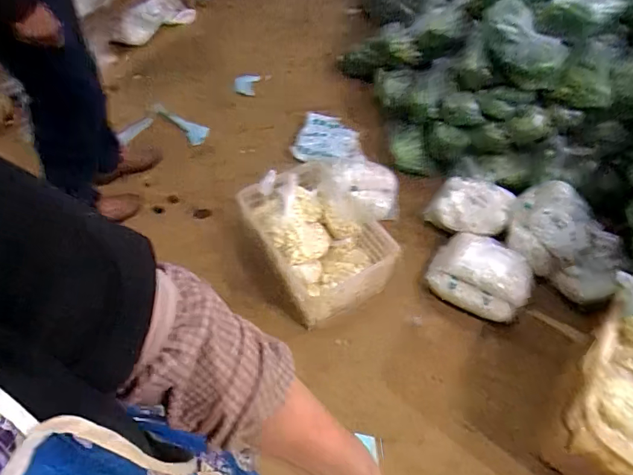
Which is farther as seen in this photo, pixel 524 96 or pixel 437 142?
pixel 437 142

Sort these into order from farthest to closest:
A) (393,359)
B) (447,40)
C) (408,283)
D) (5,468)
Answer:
1. (447,40)
2. (408,283)
3. (393,359)
4. (5,468)

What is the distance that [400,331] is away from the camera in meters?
1.305

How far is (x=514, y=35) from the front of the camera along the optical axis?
4.677 feet

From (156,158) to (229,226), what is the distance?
25.89 inches

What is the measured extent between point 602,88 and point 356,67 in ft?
3.327

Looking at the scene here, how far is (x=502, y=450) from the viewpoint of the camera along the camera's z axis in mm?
1114

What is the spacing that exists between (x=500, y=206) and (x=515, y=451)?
0.731m

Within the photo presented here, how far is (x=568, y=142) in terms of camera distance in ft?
4.889

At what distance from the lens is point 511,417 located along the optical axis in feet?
3.829

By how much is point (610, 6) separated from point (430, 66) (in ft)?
2.084

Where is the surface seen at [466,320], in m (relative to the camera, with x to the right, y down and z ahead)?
(0.493, 0.275, 1.361)

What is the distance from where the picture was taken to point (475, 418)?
1167 mm

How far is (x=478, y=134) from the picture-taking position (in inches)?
61.74

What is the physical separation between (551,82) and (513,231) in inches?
20.75

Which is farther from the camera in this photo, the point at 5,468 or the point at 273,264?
the point at 273,264

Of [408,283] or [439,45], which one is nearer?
[408,283]

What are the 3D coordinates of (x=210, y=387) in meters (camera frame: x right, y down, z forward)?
(-0.075, 0.106, 0.293)

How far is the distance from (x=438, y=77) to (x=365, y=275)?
99.1cm

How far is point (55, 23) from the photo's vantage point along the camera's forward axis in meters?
0.912

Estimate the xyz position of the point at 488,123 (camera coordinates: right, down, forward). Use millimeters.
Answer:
(644, -427, 1554)

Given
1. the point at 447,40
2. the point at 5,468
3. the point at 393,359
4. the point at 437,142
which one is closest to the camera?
the point at 5,468

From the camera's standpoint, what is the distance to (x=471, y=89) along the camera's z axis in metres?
1.542
